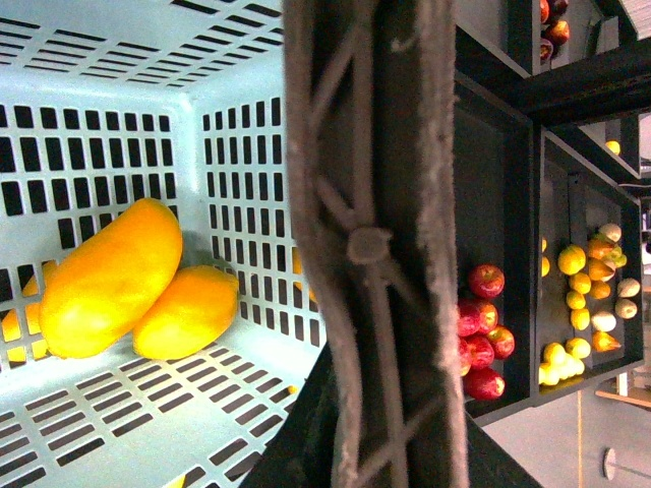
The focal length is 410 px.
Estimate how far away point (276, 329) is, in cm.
30.8
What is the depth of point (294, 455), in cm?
6.7
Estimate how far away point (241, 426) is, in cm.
24.8
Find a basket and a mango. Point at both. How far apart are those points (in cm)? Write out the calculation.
Basket: at (102, 407), depth ≈ 25.5 cm
Mango: at (110, 280), depth ≈ 24.1 cm
Gap across the image ≈ 8.3 cm
Depth gap = 25.5 - 24.1 = 1.4 cm
Total distance = √(gap across the image² + depth gap²) = √(8.3² + 1.4²) = 8.4 cm
